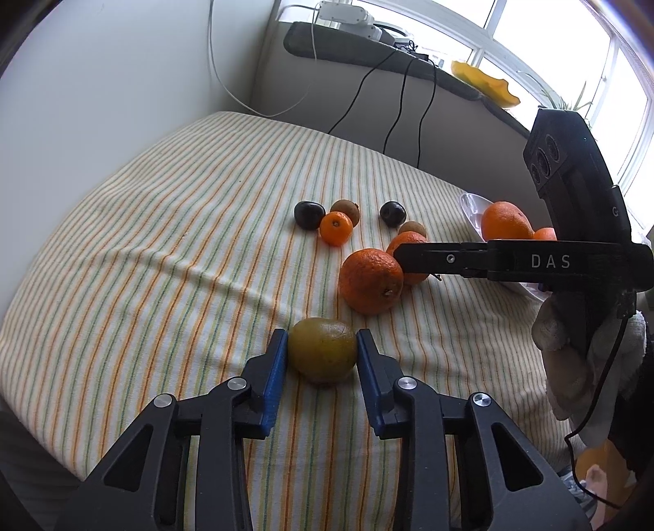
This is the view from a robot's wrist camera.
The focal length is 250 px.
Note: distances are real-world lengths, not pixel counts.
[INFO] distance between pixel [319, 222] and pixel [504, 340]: 7.6 inches.
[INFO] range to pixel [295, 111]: 18.0 inches.
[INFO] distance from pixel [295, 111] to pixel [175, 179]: 14.9 inches.
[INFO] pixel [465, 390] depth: 5.2 inches.
